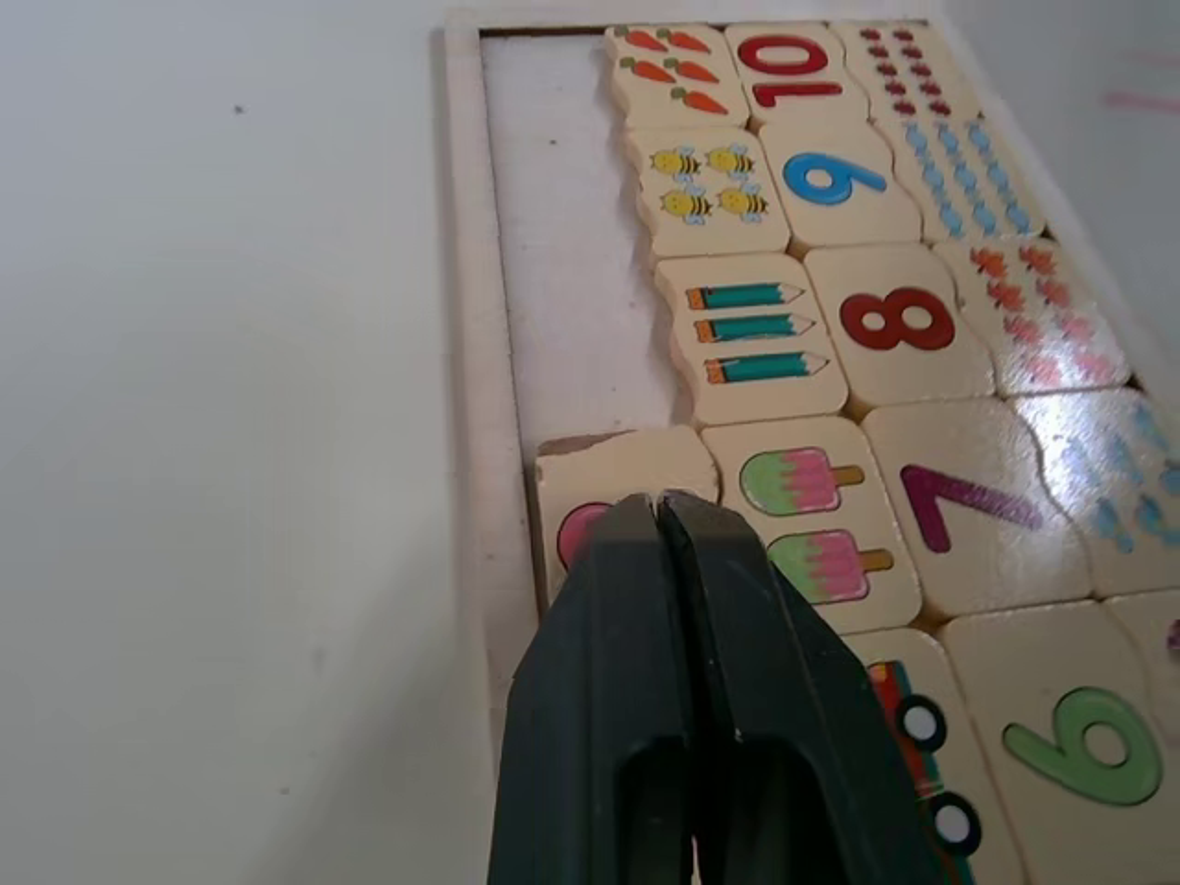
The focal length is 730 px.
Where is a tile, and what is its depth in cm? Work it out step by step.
Pixel: (992, 544)
Edge pixels: (943, 402), (1015, 606)
Apparent span = √((1015 - 943)² + (606 - 402)²) = 216 px
True span ≈ 3.5 cm
Distance = focal length · true span / apparent span = 730 · 3.5 / 216 = 11.8 cm
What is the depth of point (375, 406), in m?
0.120
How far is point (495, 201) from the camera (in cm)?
14.2
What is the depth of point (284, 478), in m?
0.112
